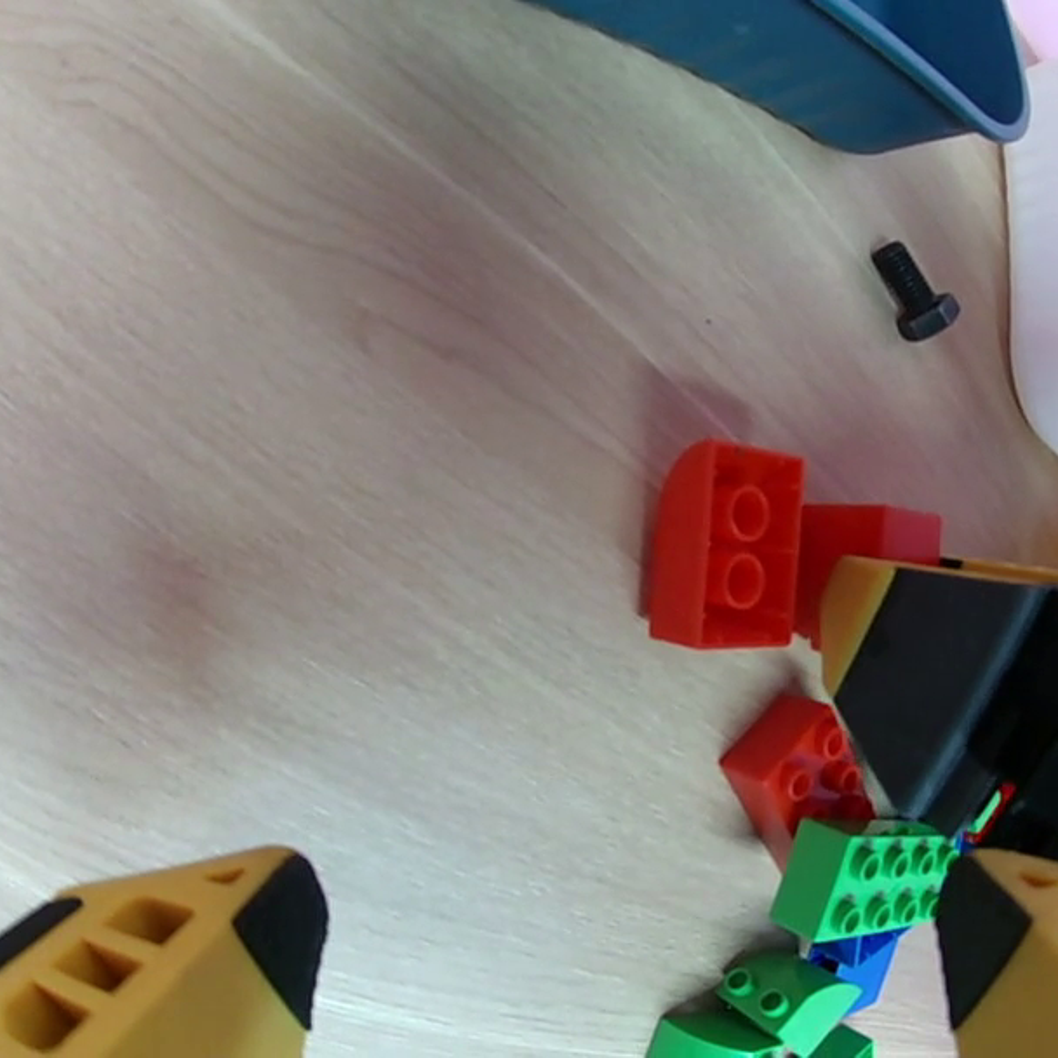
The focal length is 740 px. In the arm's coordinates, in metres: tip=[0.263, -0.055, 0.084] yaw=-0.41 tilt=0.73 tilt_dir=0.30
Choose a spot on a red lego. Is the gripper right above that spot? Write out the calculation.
Red lego: at (723, 571)
Going straight down, the gripper lands at: (435, 754)
Error right in the image: about 0.062 m
Error up in the image: about 0.040 m
Image right, in the arm's axes = (cos(yaw), sin(yaw)) = (cos(-0.41), sin(-0.41)) = (0.917, -0.399)
Image up, in the arm's axes = (-sin(yaw), cos(yaw)) = (0.399, 0.917)
Move = error right * image right + error up * image up = 0.062 * (0.917, -0.399) + 0.040 * (0.399, 0.917) = (0.073, 0.012) m
Goal = tip + move = (0.263, -0.055) + (0.073, 0.012) = (0.336, -0.043) m
Length of the move = sqrt(0.073^2 + 0.012^2) = 0.074 m
Lined up (within 0.02 m)? 0.074 >= 0.02, so no
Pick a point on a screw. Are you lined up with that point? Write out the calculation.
Screw: at (926, 314)
Going straight down, the gripper lands at: (435, 754)
Error right in the image: about 0.160 m
Error up in the image: about 0.124 m
Image right, in the arm's axes = (cos(yaw), sin(yaw)) = (cos(-0.41), sin(-0.41)) = (0.917, -0.399)
Image up, in the arm's axes = (-sin(yaw), cos(yaw)) = (0.399, 0.917)
Move = error right * image right + error up * image up = 0.160 * (0.917, -0.399) + 0.124 * (0.399, 0.917) = (0.196, 0.050) m
Goal = tip + move = (0.263, -0.055) + (0.196, 0.050) = (0.459, -0.005) m
Length of the move = sqrt(0.196^2 + 0.050^2) = 0.202 m
Lined up (within 0.02 m)? 0.202 >= 0.02, so no
